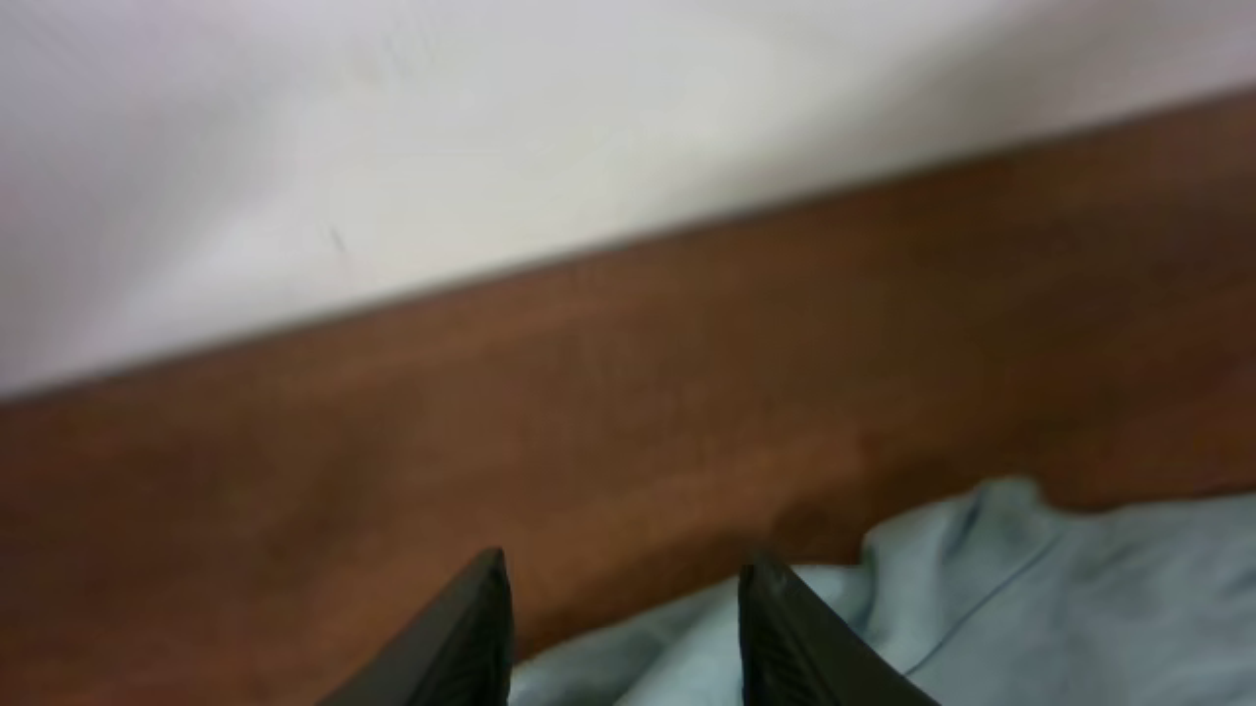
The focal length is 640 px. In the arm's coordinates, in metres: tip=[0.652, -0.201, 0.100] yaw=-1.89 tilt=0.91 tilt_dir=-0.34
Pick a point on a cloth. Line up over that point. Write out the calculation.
Cloth: at (1027, 605)
Where the gripper would land: (616, 619)
Error right in the picture: about 0.122 m
Error up in the picture: about 0.004 m
Picture right, in the arm's axes = (cos(yaw), sin(yaw)) = (cos(-1.89), sin(-1.89)) = (-0.314, -0.949)
Picture up, in the arm's axes = (-sin(yaw), cos(yaw)) = (0.949, -0.314)
Move = error right * picture right + error up * picture up = 0.122 * (-0.314, -0.949) + 0.004 * (0.949, -0.314) = (-0.035, -0.117) m
Target = tip + move = (0.652, -0.201) + (-0.035, -0.117) = (0.617, -0.318) m
Distance to move = sqrt((-0.035)^2 + (-0.117)^2) = 0.122 m
Lined up to begin with (within 0.02 m)? 0.122 >= 0.02, so no
